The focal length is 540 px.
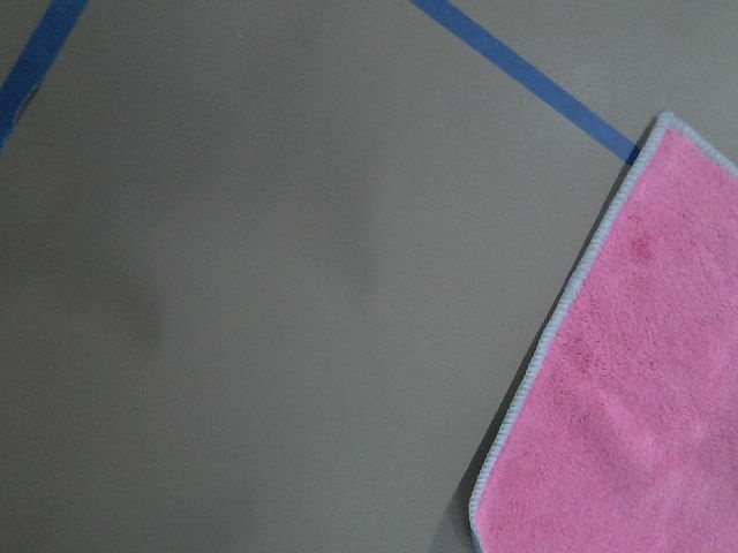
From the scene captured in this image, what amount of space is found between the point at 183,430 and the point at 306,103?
0.475 feet

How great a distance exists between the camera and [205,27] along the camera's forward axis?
0.208m

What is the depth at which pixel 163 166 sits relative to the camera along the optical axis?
210 millimetres

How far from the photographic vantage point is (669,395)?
0.928ft

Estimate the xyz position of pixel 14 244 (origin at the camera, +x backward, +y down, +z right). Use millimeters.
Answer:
(-200, -13, -133)

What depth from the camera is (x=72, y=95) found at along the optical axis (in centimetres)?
19.9

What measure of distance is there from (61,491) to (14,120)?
14.5 cm

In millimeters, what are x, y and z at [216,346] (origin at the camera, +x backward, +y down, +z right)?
(-222, 28, -63)

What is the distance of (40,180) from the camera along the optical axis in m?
0.200

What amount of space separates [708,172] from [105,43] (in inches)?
11.23

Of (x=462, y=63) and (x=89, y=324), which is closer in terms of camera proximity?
(x=89, y=324)

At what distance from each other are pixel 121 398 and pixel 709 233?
0.293 m

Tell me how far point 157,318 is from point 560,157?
19.4 cm

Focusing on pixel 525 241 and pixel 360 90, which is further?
pixel 525 241

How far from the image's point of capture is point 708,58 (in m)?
0.267

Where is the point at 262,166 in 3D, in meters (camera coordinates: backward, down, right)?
(-0.219, -0.046, -0.044)

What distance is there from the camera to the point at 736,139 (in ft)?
0.907

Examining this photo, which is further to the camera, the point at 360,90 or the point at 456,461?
the point at 456,461

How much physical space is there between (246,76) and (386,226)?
0.084 meters

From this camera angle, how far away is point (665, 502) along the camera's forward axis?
287 mm

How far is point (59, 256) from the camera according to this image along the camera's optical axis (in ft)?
0.670

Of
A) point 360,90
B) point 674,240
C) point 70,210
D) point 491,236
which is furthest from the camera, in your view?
point 674,240

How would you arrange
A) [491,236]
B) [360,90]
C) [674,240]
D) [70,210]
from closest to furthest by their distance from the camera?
1. [70,210]
2. [360,90]
3. [491,236]
4. [674,240]
